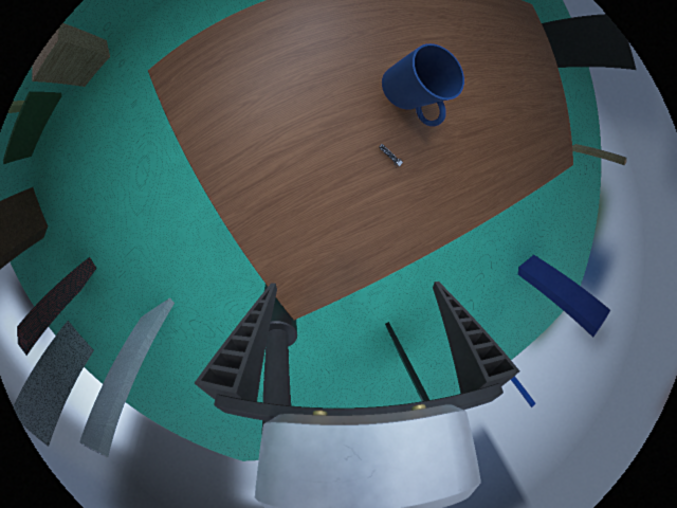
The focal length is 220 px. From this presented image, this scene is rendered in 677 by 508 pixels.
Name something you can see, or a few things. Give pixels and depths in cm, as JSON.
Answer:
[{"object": "bolt", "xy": [390, 156], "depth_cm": 34.8}, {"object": "mug", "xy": [432, 73], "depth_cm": 26.4}]

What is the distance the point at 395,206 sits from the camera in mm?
402

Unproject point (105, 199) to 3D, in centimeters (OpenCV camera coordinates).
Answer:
(-161.6, -37.7, 90.8)

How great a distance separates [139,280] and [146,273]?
12.8 cm

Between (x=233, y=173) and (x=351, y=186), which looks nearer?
(x=233, y=173)

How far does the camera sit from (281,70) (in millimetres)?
263

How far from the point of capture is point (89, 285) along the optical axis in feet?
3.59

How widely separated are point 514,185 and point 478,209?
14.8cm

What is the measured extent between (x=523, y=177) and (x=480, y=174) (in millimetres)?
179

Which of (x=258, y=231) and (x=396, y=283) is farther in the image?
(x=396, y=283)

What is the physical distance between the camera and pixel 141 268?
117.9 centimetres

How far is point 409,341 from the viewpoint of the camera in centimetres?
198.3

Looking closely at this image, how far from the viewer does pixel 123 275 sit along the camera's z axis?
116.1 cm

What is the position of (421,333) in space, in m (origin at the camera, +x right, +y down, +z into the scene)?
(0.803, 0.773, 1.971)

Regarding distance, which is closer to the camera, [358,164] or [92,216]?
[358,164]

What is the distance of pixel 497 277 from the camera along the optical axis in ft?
6.19

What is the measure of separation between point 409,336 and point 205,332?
71.09 inches

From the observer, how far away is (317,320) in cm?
163.8
